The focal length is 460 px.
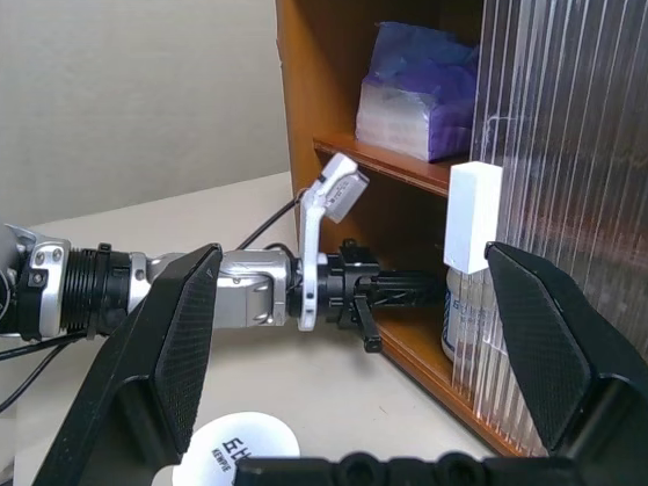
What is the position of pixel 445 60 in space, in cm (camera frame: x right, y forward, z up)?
(9.1, 34.0, 13.7)

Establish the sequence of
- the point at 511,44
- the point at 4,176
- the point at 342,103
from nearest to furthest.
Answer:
the point at 511,44, the point at 342,103, the point at 4,176

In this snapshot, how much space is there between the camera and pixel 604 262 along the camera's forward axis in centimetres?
20.2

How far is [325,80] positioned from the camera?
0.39 metres

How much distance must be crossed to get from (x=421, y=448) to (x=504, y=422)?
0.06 meters

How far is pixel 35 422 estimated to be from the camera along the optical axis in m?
0.33

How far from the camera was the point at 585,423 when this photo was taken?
72mm

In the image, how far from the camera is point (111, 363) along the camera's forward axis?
0.07m

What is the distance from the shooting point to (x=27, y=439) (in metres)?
0.32

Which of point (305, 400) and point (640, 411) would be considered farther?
point (305, 400)

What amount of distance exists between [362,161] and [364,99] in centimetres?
5.6

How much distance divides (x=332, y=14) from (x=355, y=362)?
28.8cm

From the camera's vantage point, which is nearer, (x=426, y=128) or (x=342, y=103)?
(x=426, y=128)

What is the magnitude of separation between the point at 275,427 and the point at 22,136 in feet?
2.86

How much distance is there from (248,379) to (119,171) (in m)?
0.74

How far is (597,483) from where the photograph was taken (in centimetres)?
7.3

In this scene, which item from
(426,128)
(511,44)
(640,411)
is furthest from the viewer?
(426,128)

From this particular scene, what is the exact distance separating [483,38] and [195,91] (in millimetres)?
853

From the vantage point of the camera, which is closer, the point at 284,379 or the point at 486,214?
the point at 486,214

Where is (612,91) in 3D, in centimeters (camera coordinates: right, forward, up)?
(11.2, 17.7, 5.9)

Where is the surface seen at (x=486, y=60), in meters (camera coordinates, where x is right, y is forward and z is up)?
(0.078, 0.218, 0.088)

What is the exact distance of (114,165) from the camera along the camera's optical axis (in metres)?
0.94

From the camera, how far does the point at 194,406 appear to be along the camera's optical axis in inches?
3.33
